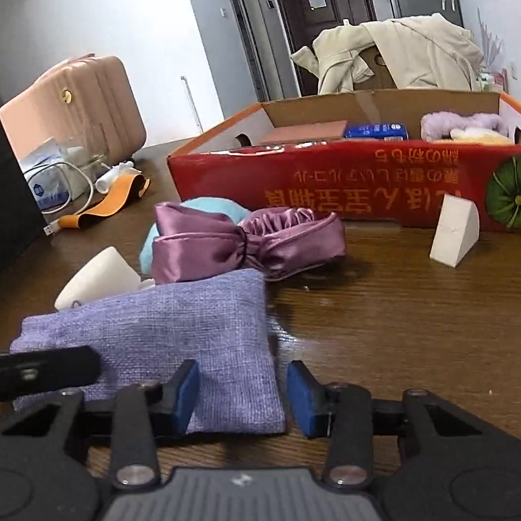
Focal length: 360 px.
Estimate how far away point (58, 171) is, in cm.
54.3
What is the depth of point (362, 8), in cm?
326.6
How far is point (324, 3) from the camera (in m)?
3.40
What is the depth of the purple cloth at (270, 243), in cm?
22.1
